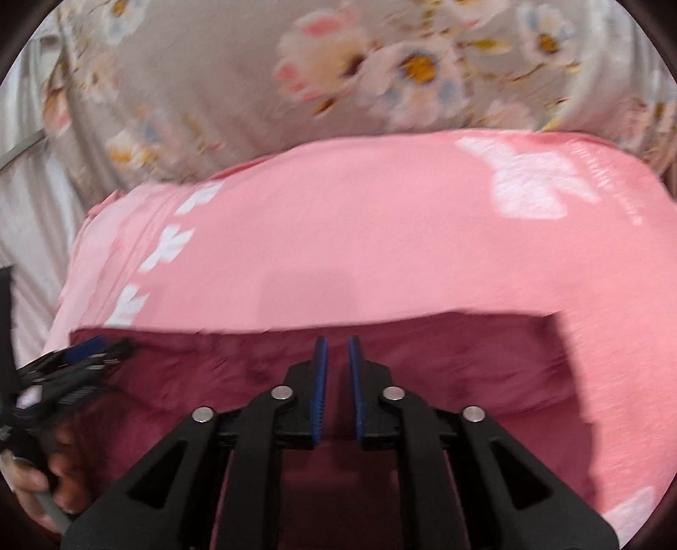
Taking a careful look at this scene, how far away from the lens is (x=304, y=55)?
12.69 inches

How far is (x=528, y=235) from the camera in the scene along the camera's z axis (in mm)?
230

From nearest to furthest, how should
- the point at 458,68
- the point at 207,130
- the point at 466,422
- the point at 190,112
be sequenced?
1. the point at 466,422
2. the point at 458,68
3. the point at 190,112
4. the point at 207,130

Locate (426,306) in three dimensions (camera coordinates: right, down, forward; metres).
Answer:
(0.073, 0.027, 0.206)

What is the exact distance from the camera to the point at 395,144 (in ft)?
1.399

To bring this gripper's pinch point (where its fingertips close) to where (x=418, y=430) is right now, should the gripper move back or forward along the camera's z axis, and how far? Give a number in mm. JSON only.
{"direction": "back", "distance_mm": 69}

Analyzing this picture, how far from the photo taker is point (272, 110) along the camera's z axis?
16.47 inches

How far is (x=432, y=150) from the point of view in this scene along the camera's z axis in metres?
0.396

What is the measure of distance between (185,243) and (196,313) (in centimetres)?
17.9

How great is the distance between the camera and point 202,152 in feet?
1.639

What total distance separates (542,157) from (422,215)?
33.3 centimetres

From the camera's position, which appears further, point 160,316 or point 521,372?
point 160,316

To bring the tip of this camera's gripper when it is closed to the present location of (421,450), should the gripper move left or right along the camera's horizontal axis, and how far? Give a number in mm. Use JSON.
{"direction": "right", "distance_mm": 20}

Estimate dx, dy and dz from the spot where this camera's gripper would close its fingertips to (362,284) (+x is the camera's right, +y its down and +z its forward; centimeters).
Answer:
(2.1, -2.7, 11.3)

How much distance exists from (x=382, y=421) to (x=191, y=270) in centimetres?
34.8

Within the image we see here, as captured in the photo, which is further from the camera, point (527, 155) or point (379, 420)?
point (527, 155)

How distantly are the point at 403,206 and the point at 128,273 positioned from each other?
0.473m

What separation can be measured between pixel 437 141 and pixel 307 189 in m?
0.272

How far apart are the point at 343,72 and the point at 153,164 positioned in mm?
525

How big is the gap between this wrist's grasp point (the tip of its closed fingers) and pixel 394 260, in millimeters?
144

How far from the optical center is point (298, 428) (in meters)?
0.064

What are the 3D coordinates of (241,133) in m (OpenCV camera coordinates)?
(-0.203, -0.295, 0.461)

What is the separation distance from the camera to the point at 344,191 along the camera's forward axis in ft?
1.158

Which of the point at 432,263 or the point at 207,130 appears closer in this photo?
the point at 432,263

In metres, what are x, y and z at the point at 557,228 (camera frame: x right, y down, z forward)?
(0.261, -0.054, 0.224)

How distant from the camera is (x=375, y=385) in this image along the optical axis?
0.282ft

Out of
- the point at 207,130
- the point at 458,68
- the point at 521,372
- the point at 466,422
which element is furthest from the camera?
the point at 207,130
